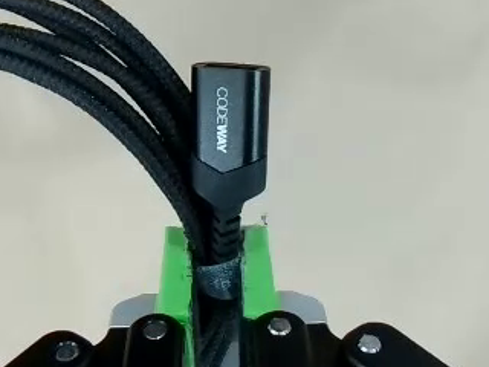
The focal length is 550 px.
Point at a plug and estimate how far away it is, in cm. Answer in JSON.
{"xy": [231, 92], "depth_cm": 12.2}
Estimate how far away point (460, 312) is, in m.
0.353
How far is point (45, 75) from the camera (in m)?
0.129
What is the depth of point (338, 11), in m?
0.315
